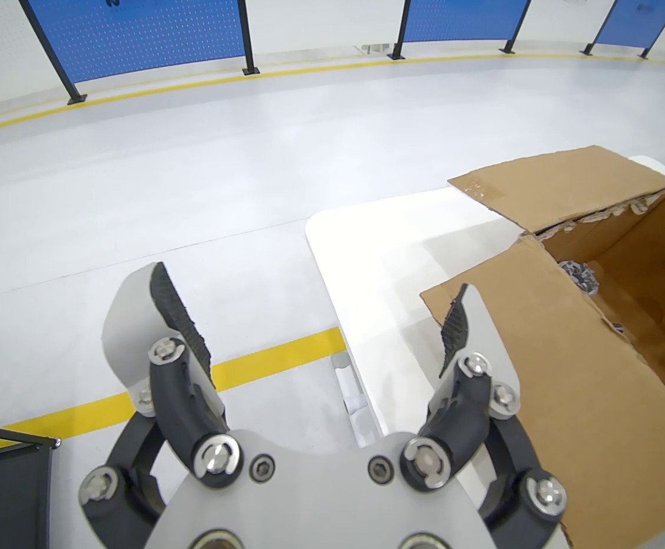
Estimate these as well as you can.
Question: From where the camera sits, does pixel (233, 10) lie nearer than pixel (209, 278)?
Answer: No.

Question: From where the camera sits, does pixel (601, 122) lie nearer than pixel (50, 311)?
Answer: No.

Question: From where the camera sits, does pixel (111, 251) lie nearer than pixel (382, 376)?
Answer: No.

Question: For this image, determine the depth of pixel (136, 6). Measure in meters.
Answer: I'd estimate 1.73 m.

